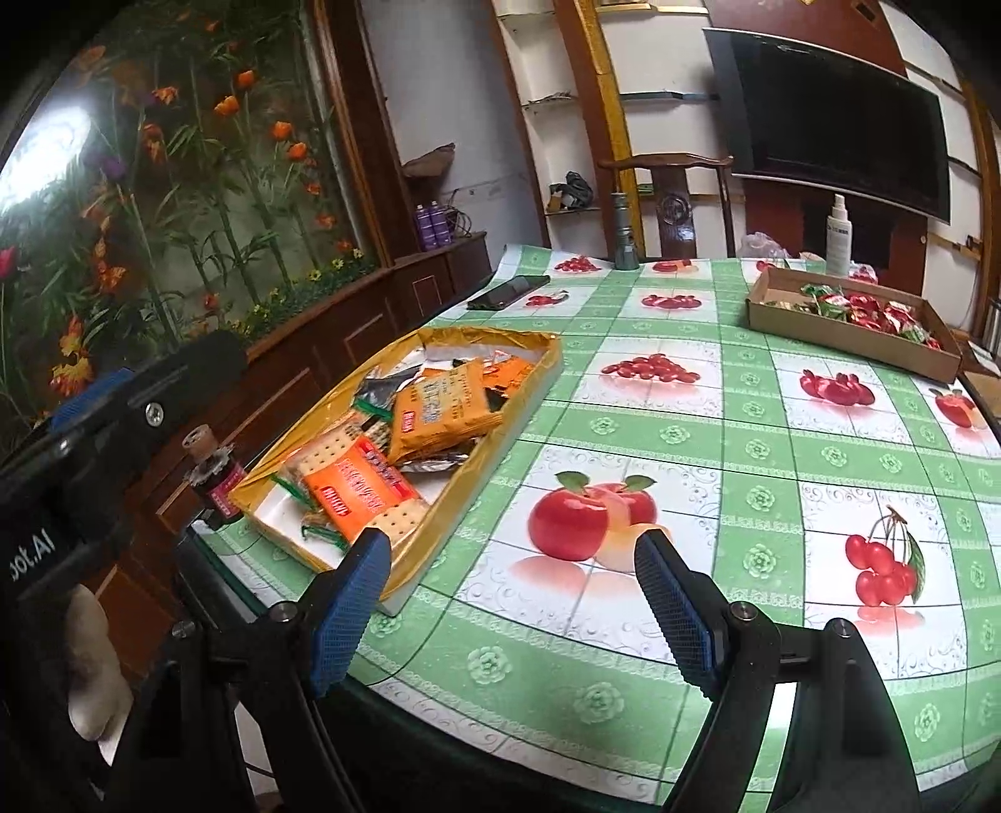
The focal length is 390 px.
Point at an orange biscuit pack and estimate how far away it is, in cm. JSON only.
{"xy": [443, 410], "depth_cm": 26.4}
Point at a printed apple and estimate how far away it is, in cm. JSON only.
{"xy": [571, 520], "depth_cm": 23.6}
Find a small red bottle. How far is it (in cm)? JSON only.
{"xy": [217, 473], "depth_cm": 27.7}
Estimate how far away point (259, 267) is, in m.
0.98
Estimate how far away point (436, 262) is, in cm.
155.0
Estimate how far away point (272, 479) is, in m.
0.27
